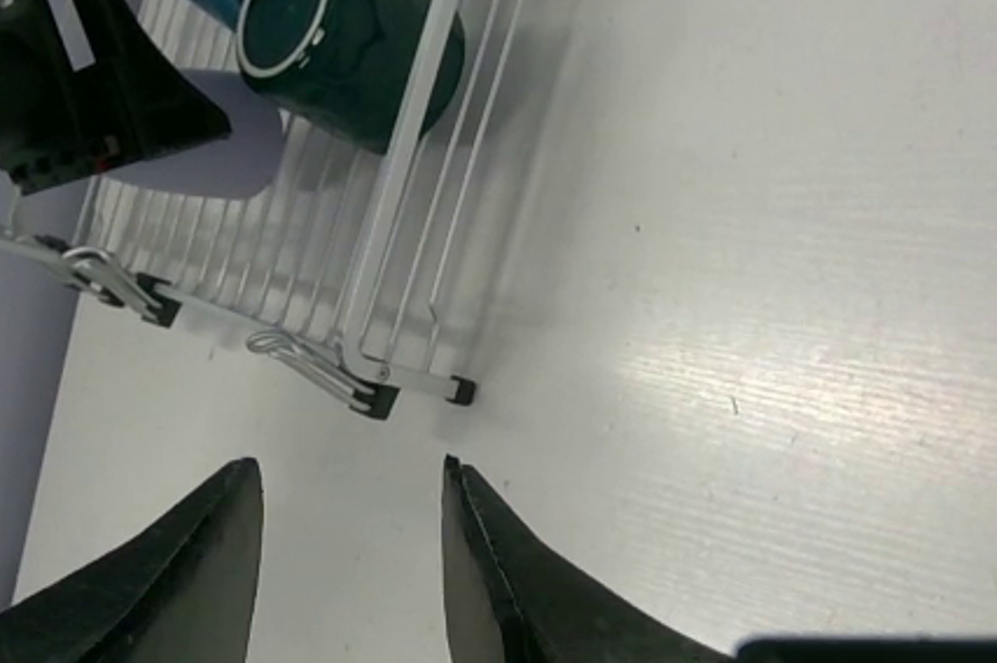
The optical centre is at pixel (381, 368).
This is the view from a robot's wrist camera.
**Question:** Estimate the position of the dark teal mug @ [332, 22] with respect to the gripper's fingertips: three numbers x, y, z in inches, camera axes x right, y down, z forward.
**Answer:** [-0.6, -6.9, 10.4]

